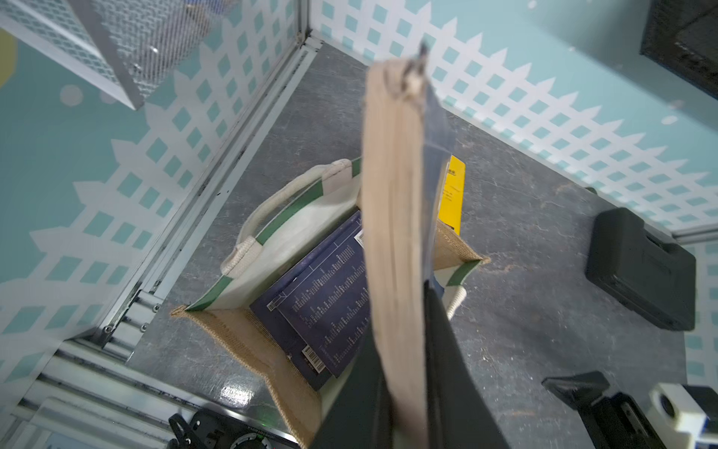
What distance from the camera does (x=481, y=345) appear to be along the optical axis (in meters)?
0.473

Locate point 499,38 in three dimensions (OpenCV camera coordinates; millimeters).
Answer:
(270, -319, 481)

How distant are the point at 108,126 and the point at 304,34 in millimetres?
446

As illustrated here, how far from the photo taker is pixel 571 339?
1.758 feet

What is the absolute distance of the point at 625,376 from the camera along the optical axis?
543 mm

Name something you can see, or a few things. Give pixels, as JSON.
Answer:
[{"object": "navy blue paperback", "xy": [391, 186]}]

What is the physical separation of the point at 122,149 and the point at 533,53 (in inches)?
27.67

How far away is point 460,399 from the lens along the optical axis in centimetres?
5.7

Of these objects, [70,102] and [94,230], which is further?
[94,230]

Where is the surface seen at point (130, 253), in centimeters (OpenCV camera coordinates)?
(-36.3, 5.5, 39.8)

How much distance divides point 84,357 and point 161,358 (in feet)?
0.285

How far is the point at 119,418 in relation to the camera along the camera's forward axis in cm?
32.2

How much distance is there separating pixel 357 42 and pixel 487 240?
507 mm

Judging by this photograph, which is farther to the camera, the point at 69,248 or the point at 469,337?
the point at 469,337

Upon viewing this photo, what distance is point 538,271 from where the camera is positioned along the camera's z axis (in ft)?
1.868

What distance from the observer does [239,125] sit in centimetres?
55.2

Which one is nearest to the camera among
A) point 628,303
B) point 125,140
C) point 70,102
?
point 70,102

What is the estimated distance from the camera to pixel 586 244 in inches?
25.28
